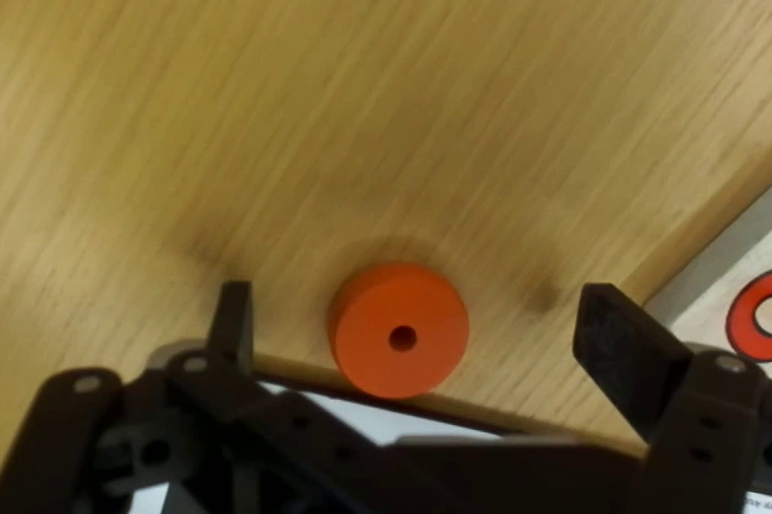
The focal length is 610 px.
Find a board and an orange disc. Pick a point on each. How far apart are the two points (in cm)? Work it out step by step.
Board: at (705, 315), depth ≈ 16.0 cm
Orange disc: at (384, 325), depth ≈ 15.6 cm
Difference in the image plane ≈ 8.5 cm
Depth difference = 16.0 - 15.6 = 0.4 cm
Straight-line distance = √(difference in the image plane² + depth difference²) = √(8.5² + 0.4²) = 8.5 cm
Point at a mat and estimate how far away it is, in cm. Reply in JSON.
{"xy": [394, 425], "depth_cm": 17.0}
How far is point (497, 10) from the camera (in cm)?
14.2
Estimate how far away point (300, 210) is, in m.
0.154
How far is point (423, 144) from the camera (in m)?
0.151
